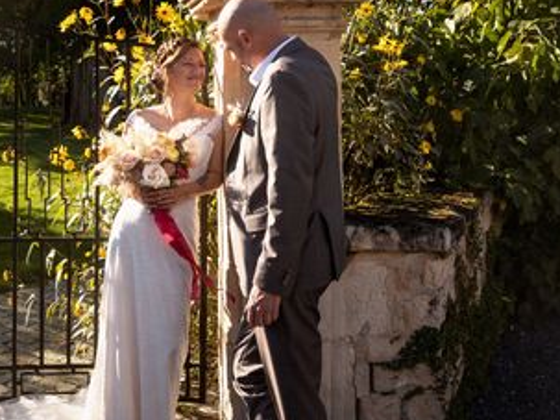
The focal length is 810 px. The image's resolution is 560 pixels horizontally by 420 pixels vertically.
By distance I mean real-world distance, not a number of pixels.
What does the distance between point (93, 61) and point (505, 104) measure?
10.1 feet

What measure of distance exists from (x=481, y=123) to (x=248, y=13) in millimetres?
2849

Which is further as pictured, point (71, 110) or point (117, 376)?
point (71, 110)

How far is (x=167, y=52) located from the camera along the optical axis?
15.2ft

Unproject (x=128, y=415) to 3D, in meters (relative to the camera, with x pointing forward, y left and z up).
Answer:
(4.26, 0.79, -1.07)

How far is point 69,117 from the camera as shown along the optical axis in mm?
5358

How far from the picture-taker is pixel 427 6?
6.73 m

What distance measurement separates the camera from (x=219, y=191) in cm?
460

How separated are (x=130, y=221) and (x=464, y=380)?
2.43 m

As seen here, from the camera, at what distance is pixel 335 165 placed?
3.34 metres

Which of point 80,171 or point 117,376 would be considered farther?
point 80,171

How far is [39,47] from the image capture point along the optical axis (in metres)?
5.38

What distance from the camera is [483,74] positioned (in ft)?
19.6

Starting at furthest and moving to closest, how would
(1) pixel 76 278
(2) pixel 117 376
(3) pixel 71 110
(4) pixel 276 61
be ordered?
(1) pixel 76 278 → (3) pixel 71 110 → (2) pixel 117 376 → (4) pixel 276 61

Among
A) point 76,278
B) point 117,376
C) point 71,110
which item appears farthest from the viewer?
point 76,278

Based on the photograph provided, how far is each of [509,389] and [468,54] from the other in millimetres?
2462

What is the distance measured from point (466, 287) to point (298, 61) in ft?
7.84

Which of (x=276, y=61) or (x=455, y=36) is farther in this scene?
(x=455, y=36)

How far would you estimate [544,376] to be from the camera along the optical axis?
5760mm

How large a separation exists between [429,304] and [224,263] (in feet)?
3.73

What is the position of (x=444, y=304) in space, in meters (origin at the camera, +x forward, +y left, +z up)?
(4.60, -0.90, -0.52)

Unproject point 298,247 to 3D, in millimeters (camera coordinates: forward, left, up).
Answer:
(3151, -69, -140)

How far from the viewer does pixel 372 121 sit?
5.36 m
